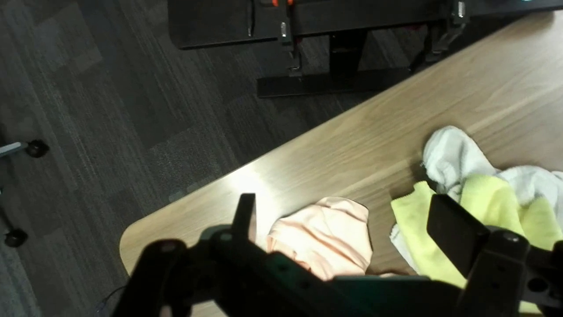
[INFO] depth to the white cloth at x=455, y=156: 0.467 metres
[INFO] viewer distance to the spot at x=260, y=125: 1.256 metres
[INFO] the yellow cloth at x=491, y=198 farther than the spot at x=444, y=245 by: 0.289 metres
[INFO] further back: the crumpled peach cloth at x=327, y=233 or the spot at x=199, y=170: the spot at x=199, y=170
